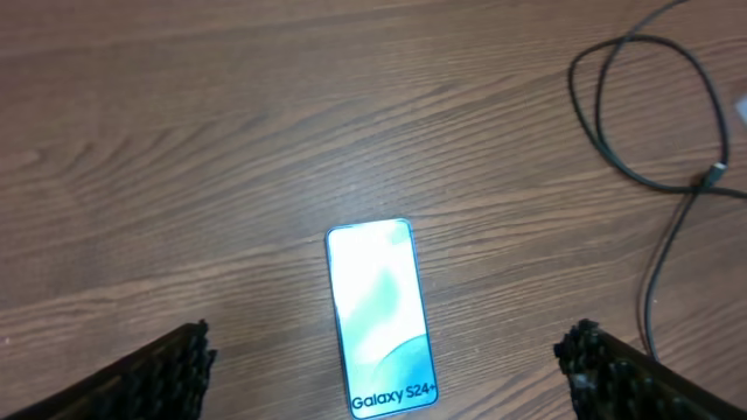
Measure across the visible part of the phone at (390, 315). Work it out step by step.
Actual size: about 7.5 cm
Edge pixels: (337, 324), (423, 311)
Size in pixels = sqrt((423 - 337)^2 + (324 - 311)^2) = 87 px
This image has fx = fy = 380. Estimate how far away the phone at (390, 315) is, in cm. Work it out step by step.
Distance from the camera = focal length * actual size / size in pixels = 380 * 7.5 / 87 = 32.8 cm
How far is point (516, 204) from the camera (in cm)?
37.2
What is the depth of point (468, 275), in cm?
35.0
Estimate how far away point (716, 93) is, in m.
0.44
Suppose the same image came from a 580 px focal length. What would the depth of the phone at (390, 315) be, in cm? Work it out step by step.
Distance from the camera = focal length * actual size / size in pixels = 580 * 7.5 / 87 = 50.0 cm
